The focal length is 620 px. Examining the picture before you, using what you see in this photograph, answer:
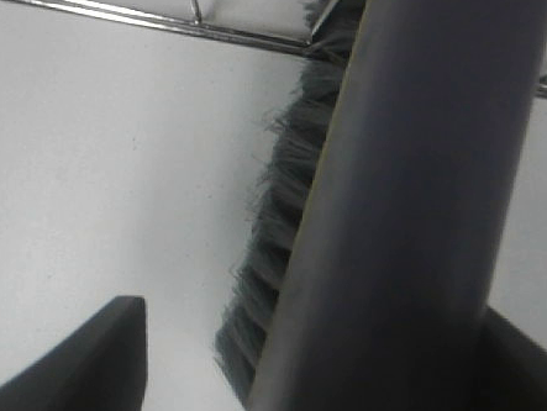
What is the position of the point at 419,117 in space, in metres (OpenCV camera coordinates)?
(0.024, -0.014, 0.100)

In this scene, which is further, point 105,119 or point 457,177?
point 105,119

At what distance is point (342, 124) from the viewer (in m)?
0.11

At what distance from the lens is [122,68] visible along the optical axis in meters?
0.19

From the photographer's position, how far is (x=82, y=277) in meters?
0.20

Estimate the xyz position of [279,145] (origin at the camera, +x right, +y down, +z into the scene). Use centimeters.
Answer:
(0.2, -1.9, 19.7)

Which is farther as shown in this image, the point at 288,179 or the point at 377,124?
the point at 288,179

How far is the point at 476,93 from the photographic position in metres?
0.10

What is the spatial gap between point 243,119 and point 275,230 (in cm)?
3.7

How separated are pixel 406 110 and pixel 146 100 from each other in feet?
0.37

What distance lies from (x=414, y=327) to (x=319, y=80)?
0.11m

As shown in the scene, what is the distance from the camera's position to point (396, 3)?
10.6 cm

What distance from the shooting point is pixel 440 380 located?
0.10 metres

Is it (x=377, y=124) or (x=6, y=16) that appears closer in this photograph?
(x=377, y=124)

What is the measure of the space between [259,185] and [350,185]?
0.10 metres

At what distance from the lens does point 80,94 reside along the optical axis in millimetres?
192

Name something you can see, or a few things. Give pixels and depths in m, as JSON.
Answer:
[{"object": "handle", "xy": [416, 214], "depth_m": 0.098}, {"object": "black bristles", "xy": [279, 214], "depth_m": 0.196}]

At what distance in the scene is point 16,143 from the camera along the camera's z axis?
193mm
